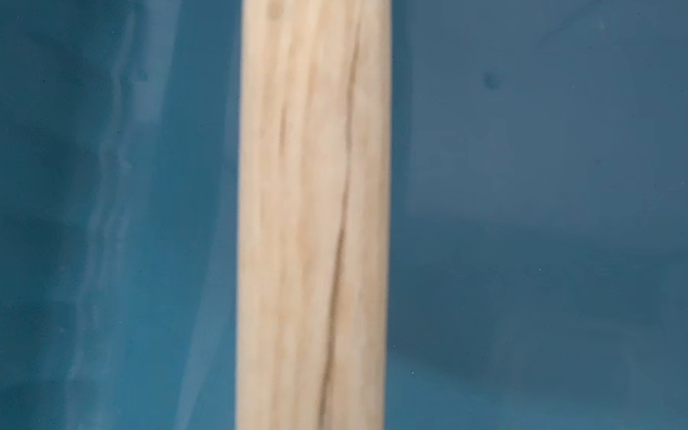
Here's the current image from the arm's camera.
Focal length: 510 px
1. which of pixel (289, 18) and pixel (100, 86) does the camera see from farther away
Pixel (100, 86).
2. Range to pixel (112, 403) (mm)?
Approximately 154 mm.
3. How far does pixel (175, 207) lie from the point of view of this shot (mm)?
Approximately 157 mm.
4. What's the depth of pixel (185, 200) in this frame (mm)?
Approximately 156 mm.
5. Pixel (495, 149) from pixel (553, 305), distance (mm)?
Approximately 42 mm.
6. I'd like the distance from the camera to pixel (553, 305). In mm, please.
Approximately 139 mm.
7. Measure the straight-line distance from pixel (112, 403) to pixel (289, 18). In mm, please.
Approximately 134 mm.
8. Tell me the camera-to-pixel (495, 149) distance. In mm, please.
Approximately 144 mm.
